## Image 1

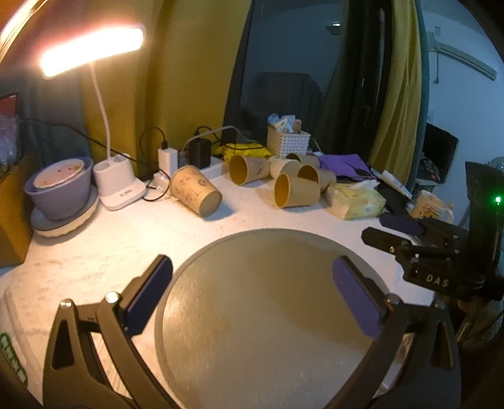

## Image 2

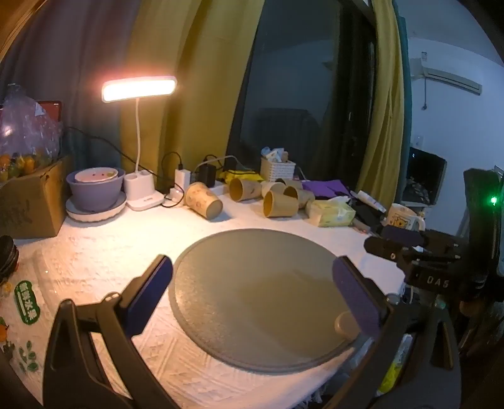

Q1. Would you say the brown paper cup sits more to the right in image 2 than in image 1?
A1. Yes

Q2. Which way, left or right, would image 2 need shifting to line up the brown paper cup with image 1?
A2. Left

